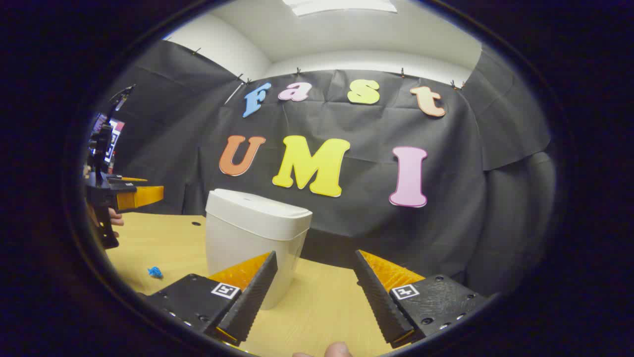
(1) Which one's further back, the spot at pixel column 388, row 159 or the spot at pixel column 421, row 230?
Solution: The spot at pixel column 388, row 159
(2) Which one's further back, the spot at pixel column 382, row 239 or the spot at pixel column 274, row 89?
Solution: The spot at pixel column 274, row 89
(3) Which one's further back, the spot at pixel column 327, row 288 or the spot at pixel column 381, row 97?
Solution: The spot at pixel column 381, row 97
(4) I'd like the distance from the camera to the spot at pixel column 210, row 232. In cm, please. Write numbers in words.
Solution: Twenty-six centimetres
